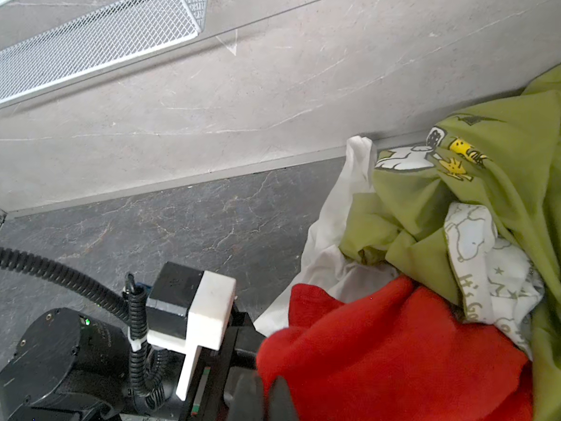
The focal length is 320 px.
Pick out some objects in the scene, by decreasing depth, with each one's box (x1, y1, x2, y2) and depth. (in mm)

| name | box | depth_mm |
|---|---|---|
| white cloth | [254, 136, 398, 336] | 420 |
| white cloth | [444, 202, 544, 358] | 263 |

